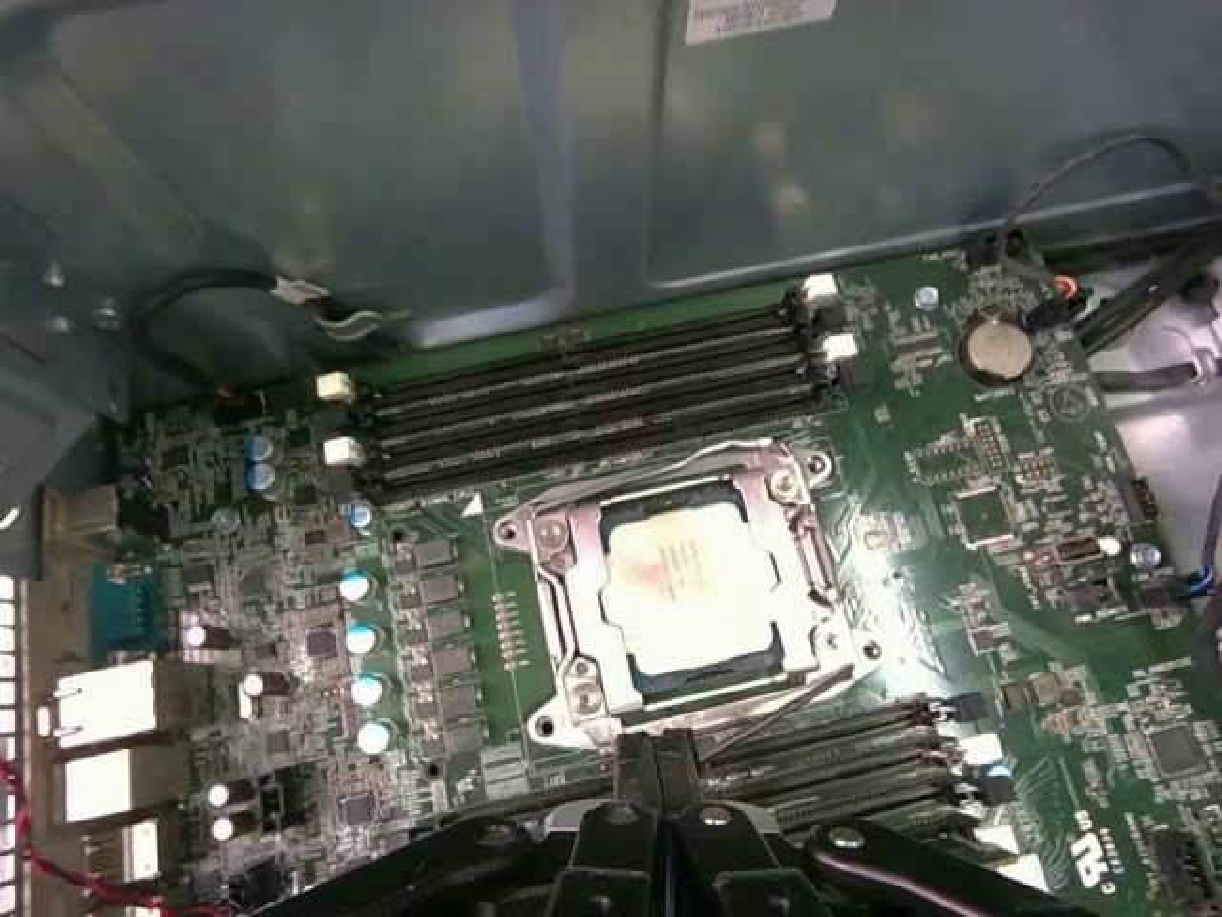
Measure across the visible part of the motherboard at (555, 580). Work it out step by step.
Actual size ~ 31.5 cm
Edge pixels: (95, 578), (1181, 583)
Size in the image = sqrt((1181 - 95)**2 + (583 - 578)**2) = 1086 px
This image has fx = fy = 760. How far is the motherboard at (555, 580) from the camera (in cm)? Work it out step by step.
Depth = focal length * actual size / size in the image = 760 * 31.5 / 1086 = 22.0 cm
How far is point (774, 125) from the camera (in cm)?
18.0
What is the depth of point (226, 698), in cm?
21.3
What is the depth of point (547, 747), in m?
0.21
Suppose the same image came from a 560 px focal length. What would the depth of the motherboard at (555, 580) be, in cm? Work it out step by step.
Depth = focal length * actual size / size in the image = 560 * 31.5 / 1086 = 16.2 cm
